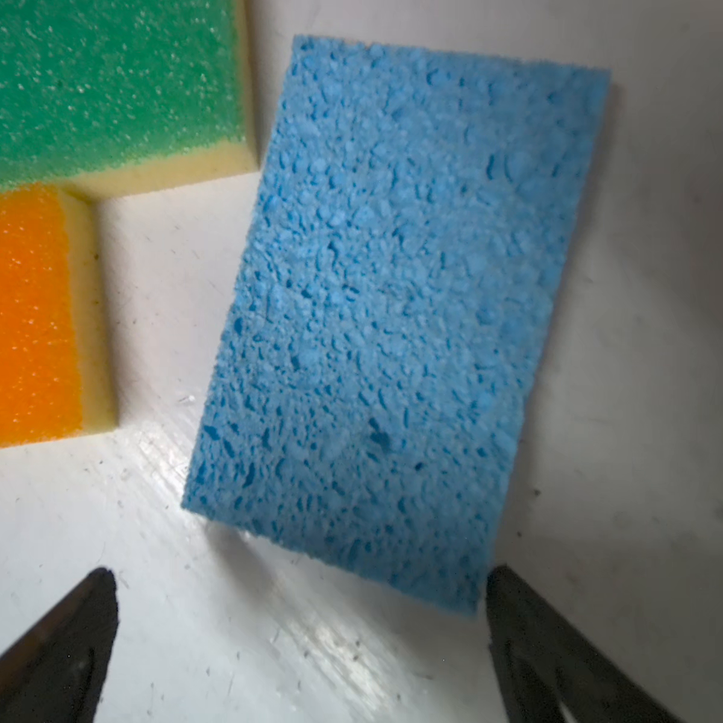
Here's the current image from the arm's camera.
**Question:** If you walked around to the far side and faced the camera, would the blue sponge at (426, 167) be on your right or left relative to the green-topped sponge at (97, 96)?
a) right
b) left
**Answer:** b

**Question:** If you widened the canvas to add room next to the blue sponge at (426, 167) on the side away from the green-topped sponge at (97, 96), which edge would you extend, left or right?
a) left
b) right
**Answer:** b

